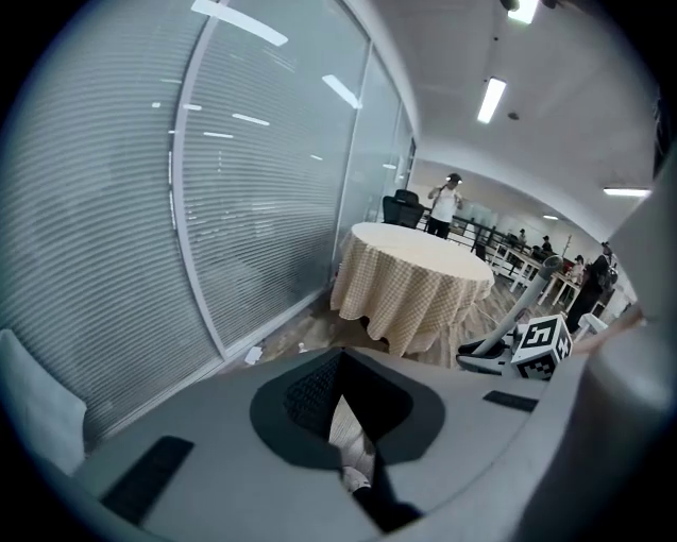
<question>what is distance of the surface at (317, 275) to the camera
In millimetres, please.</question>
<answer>Around 1418 millimetres</answer>
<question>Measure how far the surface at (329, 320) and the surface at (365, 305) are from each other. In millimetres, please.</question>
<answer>Around 520 millimetres</answer>
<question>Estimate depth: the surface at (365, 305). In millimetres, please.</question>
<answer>Around 883 millimetres</answer>
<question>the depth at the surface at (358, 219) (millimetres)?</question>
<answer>Around 1689 millimetres</answer>
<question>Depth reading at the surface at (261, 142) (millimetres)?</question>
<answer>Around 556 millimetres</answer>
